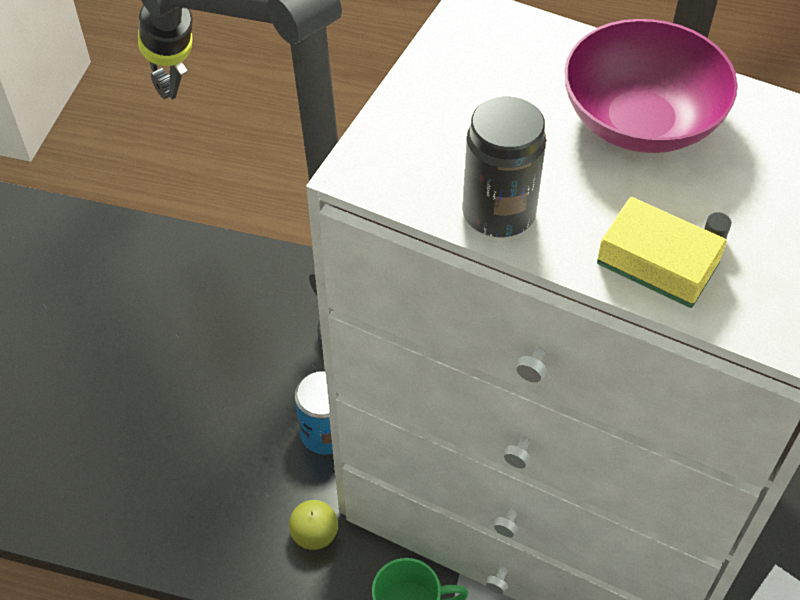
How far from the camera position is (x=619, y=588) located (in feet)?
4.506

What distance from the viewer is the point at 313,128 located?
1412mm

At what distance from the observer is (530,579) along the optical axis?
4.822 ft

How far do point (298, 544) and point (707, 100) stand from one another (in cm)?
80.2

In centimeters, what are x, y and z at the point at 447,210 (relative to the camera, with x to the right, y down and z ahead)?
(4.2, -8.0, 106.7)

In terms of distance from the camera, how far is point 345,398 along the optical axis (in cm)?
135.2

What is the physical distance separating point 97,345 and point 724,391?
106.9 cm

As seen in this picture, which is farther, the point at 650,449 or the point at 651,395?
the point at 650,449

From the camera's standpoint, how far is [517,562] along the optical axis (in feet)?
4.758

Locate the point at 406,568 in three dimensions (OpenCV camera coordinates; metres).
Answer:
(0.008, 0.343, 1.526)

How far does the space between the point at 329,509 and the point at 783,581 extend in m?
0.593

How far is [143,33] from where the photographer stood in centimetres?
161.6

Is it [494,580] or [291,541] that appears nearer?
[494,580]

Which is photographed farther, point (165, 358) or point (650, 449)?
point (165, 358)

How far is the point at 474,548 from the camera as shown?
1.479 meters

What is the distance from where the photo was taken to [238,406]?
1.725 meters

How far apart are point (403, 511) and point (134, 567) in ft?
1.235
